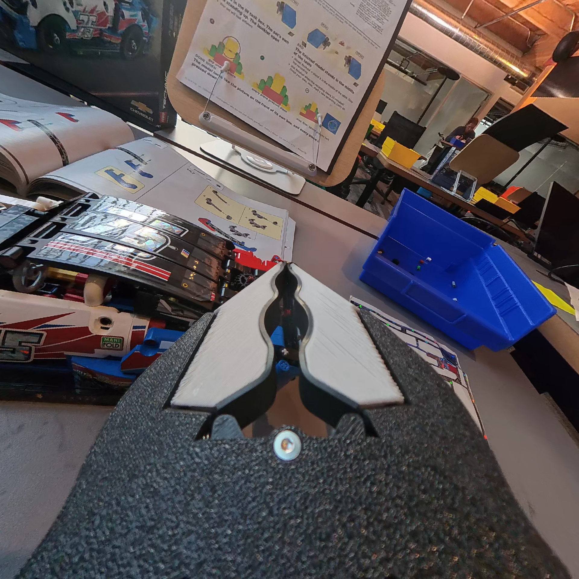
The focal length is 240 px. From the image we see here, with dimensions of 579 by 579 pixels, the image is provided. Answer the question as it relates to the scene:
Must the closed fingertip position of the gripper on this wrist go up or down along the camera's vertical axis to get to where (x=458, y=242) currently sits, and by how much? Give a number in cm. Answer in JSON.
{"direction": "up", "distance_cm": 8.5}

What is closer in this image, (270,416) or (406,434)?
(406,434)

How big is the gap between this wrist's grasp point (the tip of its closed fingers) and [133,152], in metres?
0.289

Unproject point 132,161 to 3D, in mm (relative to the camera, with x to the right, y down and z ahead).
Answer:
(-185, -150, 286)

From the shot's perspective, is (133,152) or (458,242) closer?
(133,152)

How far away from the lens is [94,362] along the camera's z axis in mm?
129

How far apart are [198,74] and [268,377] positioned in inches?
20.10

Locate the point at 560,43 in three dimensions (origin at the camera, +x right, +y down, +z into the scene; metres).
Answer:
(4.833, -4.396, 4.337)

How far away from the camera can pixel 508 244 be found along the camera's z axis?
63.9 centimetres

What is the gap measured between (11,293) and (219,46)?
0.476 m

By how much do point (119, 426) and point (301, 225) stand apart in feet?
1.297

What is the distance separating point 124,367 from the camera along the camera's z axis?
126mm

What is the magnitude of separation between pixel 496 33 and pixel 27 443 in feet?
27.307

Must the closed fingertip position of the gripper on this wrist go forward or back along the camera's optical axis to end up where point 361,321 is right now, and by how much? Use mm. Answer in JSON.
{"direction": "back", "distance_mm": 61}

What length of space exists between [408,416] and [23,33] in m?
0.789

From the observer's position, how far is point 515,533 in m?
0.043

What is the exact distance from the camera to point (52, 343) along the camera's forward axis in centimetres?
12.0

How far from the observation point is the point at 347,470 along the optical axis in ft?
0.156

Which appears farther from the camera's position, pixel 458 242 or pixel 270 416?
pixel 458 242

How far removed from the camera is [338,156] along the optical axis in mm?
457

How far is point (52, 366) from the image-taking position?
13.2 cm

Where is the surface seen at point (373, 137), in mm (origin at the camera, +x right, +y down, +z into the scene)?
(1021, -1856, 2964)

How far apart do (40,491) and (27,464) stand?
1.4 cm

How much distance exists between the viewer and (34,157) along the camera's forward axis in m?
0.222

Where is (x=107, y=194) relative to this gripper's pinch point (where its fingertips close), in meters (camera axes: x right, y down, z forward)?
(-0.173, -0.077, 0.078)

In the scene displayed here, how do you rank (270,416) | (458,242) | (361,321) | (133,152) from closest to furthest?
1. (361,321)
2. (270,416)
3. (133,152)
4. (458,242)

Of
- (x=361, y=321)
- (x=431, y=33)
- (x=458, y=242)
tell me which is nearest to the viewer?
(x=361, y=321)
